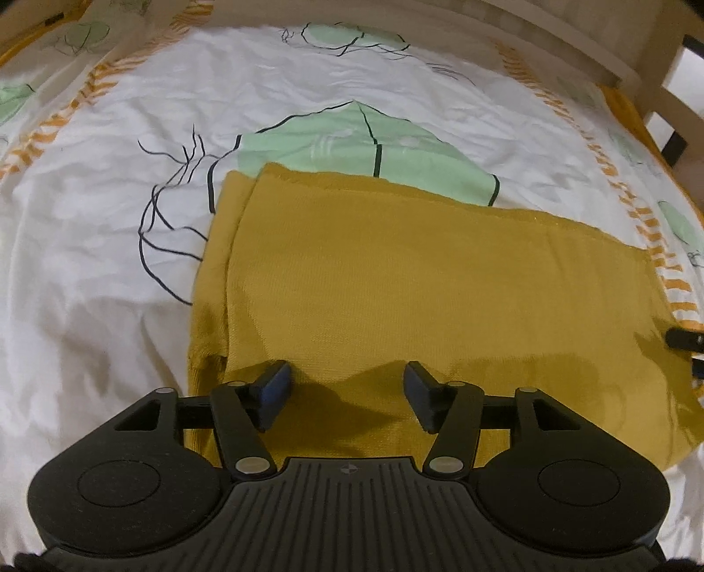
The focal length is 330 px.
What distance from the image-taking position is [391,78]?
1.251 ft

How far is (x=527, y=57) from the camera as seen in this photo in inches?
25.24

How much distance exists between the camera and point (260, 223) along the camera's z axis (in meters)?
0.20

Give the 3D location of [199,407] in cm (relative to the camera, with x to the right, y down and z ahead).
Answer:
(-4.5, 3.4, 8.7)

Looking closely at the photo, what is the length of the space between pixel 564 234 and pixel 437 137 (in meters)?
0.16

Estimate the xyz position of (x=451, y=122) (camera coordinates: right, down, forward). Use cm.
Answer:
(11.9, -19.8, 32.7)

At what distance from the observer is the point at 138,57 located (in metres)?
0.37

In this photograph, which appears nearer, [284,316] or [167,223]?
[284,316]

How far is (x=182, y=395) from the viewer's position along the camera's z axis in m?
0.13

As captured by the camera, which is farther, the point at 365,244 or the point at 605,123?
the point at 605,123

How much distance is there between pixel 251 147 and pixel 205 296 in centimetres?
15.9

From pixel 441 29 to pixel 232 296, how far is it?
2.808 feet

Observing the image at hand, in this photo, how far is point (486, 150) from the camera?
302mm

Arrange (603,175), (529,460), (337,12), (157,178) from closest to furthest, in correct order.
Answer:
(529,460) < (157,178) < (603,175) < (337,12)

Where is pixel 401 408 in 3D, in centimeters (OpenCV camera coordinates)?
(2.4, 5.2, 14.1)

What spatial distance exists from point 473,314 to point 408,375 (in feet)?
0.24

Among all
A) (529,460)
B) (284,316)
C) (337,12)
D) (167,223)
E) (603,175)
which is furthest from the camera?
(337,12)

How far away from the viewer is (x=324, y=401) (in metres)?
0.14

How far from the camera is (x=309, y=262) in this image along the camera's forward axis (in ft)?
0.59

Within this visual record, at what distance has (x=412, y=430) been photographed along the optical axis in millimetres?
132

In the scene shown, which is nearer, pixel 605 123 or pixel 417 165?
pixel 417 165

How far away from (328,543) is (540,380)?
16.3 centimetres

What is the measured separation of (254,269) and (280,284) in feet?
0.06
